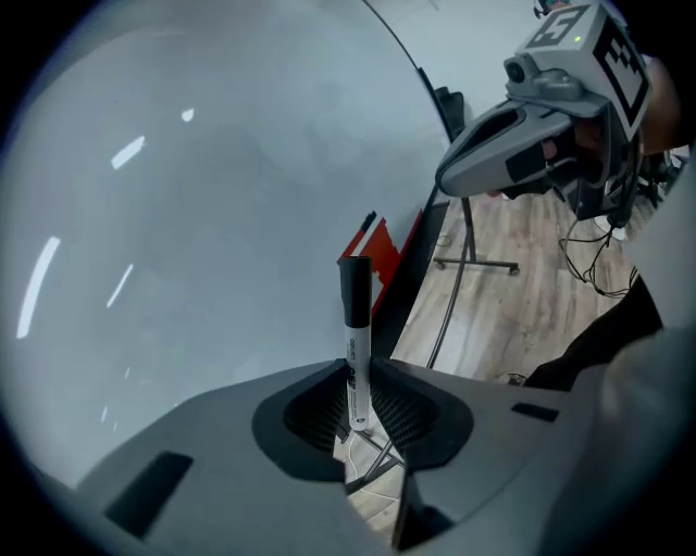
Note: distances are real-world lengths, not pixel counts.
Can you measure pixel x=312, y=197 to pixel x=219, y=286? 4.5 inches
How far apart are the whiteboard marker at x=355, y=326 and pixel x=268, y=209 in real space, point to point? 4.6 inches
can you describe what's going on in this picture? a gripper is holding a black-capped marker upright in front of a big glossy whiteboard. another grey gripper with black and white square tags on it is at the upper right, with someone's hand on it. a red object sits by the board's edge, and there's wood-look flooring below.
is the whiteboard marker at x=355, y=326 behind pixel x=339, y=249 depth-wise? no
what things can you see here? a marker in a gripper, a whiteboard, a red object by the board's edge, a second gripper with square tags, a black stand and some cables.
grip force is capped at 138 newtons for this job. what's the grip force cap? 138 newtons
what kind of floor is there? it's a light wood-look plank floor.
